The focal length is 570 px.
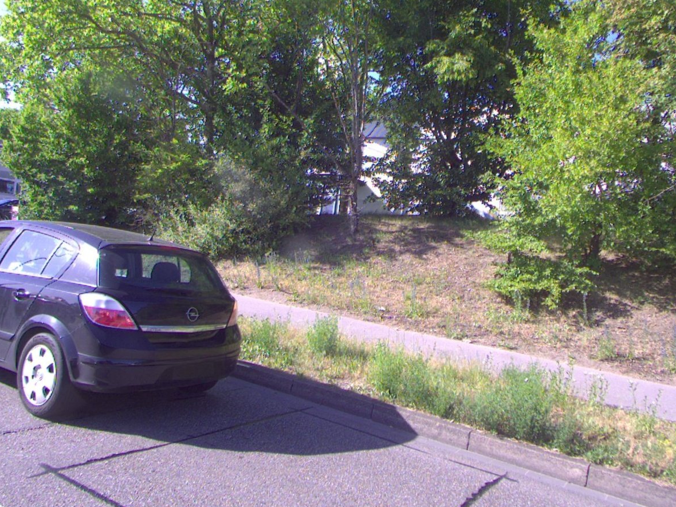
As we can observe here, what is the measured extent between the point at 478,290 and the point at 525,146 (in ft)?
9.56

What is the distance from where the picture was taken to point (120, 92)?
59.5 ft

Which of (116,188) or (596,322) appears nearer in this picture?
(596,322)

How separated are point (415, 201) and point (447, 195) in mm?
1126

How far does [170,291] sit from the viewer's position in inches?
179

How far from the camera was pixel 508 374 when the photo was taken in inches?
259

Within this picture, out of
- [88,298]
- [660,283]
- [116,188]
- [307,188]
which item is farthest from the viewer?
[116,188]

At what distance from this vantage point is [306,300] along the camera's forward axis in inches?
454

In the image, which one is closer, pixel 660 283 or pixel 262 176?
pixel 660 283

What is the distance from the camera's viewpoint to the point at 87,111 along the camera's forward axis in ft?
58.5

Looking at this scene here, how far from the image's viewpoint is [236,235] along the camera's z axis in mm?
15477

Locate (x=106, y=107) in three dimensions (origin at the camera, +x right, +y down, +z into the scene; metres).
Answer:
(-7.47, -4.53, 18.70)

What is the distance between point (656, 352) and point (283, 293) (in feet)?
23.4

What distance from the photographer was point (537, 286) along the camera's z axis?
10.1m

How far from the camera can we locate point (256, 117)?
17.6 meters

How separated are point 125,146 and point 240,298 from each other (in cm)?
1494

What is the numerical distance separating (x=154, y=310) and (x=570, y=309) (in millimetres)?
8294

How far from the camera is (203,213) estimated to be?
1616cm

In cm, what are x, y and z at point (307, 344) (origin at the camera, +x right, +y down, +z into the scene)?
(-41, 117, 761)

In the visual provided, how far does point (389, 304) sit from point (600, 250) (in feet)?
14.9

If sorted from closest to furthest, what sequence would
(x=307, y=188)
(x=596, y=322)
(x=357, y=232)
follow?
(x=596, y=322) → (x=357, y=232) → (x=307, y=188)

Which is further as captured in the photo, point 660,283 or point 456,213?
point 456,213

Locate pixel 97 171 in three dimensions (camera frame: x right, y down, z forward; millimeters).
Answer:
(-7136, -2341, 17218)
